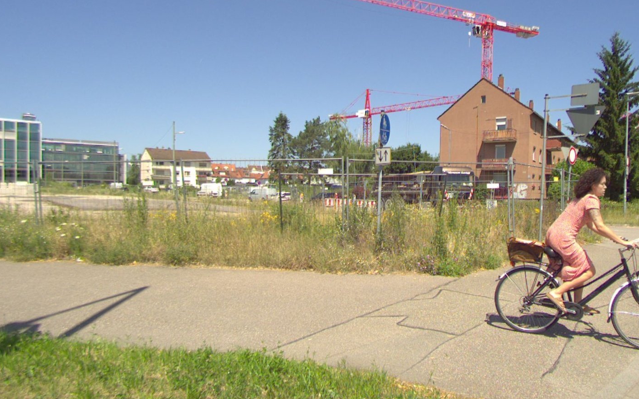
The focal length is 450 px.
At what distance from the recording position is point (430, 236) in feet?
26.4

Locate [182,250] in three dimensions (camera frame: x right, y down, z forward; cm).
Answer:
(-246, 89, 833)

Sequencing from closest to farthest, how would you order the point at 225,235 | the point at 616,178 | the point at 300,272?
the point at 300,272 → the point at 225,235 → the point at 616,178

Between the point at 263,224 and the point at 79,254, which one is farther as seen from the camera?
the point at 263,224

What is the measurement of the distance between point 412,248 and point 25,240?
750 cm

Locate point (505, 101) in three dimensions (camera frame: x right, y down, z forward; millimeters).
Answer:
(18872, -9603, 44994)

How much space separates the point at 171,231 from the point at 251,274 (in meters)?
2.54

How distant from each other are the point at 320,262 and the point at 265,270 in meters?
0.96

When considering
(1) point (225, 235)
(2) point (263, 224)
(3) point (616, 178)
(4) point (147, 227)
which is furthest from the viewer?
(3) point (616, 178)

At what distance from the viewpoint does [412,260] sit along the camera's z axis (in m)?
7.90

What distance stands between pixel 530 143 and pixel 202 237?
138ft

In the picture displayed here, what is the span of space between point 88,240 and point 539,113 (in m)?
46.5

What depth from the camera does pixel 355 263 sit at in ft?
25.1

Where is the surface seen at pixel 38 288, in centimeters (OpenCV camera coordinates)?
(-395, 121, 659)

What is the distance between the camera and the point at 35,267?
8185 mm

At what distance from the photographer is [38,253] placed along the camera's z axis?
8951 millimetres

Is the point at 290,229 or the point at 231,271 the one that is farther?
the point at 290,229

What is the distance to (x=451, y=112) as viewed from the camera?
4830cm

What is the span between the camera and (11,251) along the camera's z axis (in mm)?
9094

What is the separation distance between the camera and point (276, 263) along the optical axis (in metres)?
8.05

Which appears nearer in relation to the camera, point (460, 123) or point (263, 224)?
point (263, 224)

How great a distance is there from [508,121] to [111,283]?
44.8 metres

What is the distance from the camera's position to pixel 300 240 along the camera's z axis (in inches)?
336
